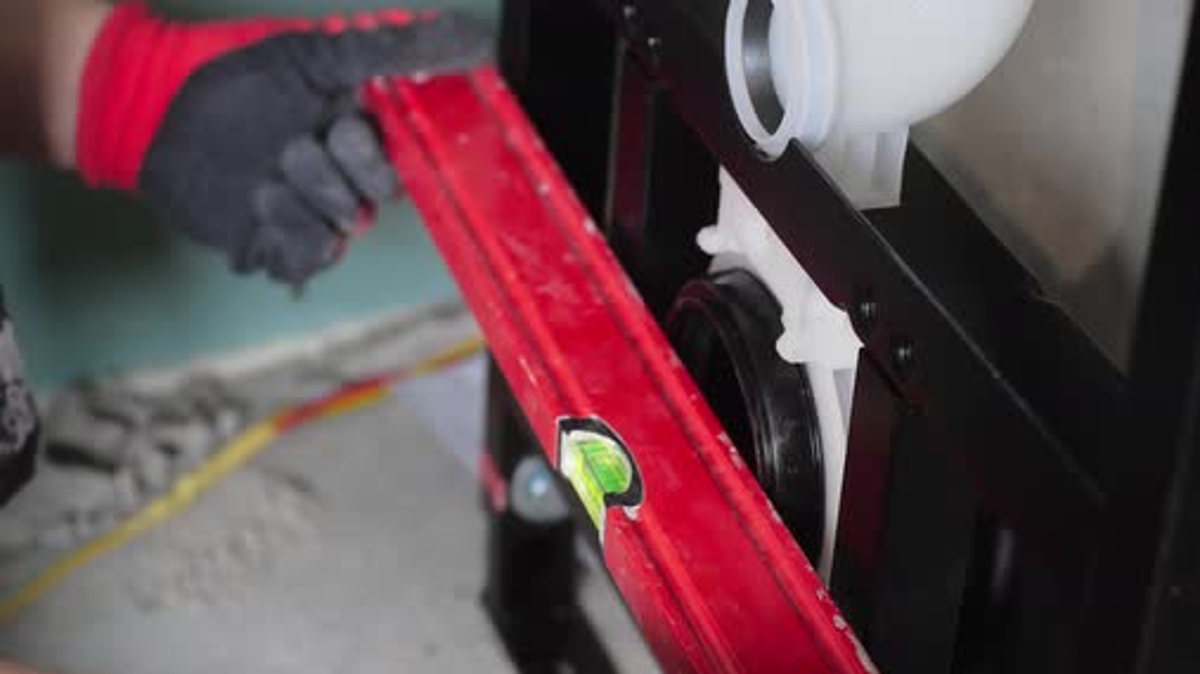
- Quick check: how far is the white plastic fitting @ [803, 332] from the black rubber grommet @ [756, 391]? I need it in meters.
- roughly 0.040 m
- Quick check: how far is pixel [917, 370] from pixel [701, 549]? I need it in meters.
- roughly 0.115 m
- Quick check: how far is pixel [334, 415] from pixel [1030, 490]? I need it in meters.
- roughly 0.750 m
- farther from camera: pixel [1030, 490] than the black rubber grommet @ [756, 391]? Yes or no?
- no
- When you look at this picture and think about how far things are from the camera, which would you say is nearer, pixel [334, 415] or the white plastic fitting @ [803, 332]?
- Closer: the white plastic fitting @ [803, 332]
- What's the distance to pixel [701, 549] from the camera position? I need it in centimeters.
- That's 104.5 cm.
